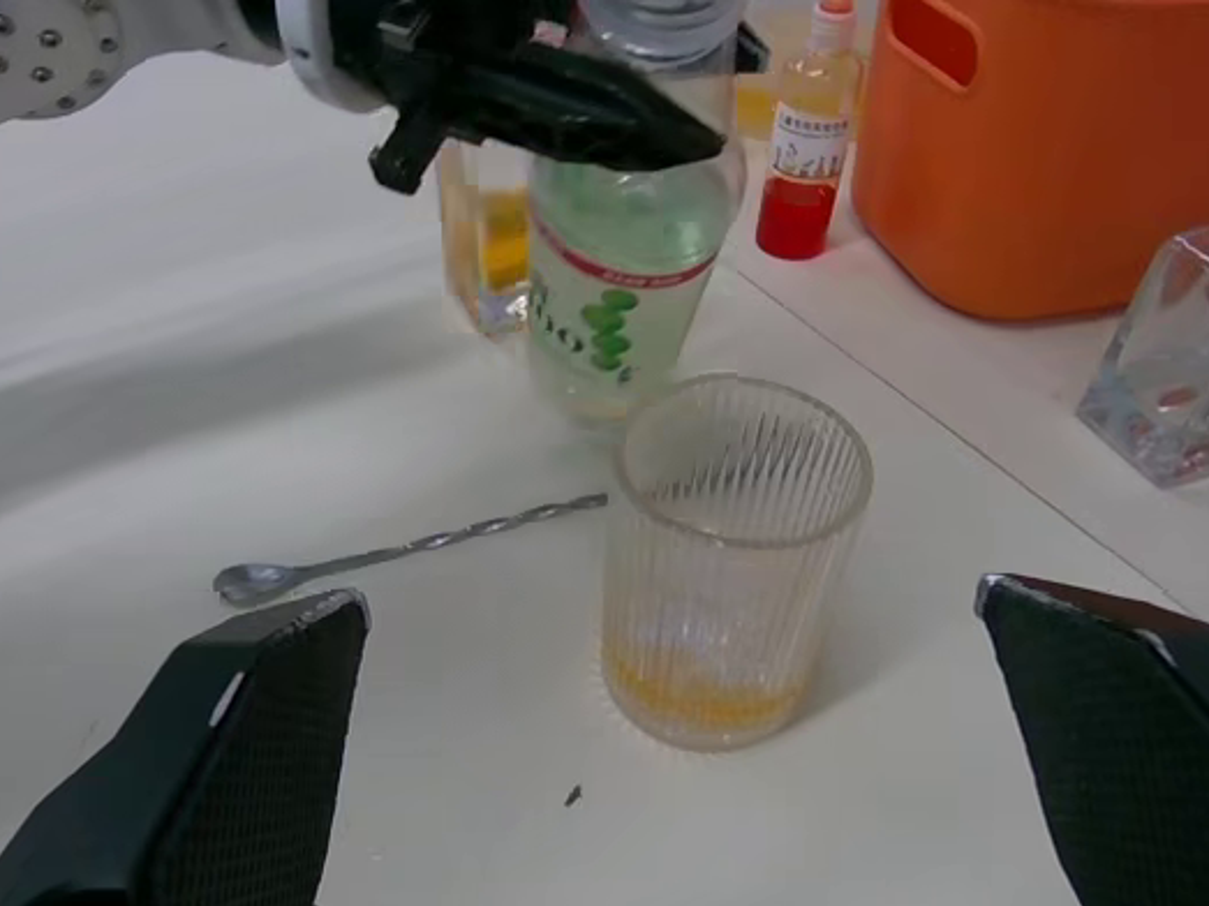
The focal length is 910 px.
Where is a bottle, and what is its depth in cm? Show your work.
Location: (817, 91)
Endpoints: (774, 120), (847, 136)
Span in the image = sqrt((847 - 774)^2 + (136 - 120)^2) = 75 px
Real span ≈ 3.7 cm
Distance from the camera = focal length * real span / span in the image = 910 * 3.7 / 75 = 44.9 cm
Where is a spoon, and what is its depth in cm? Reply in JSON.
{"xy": [248, 583], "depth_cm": 31.9}
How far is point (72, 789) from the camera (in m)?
0.062
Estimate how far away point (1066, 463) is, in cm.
38.2
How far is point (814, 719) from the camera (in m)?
0.294
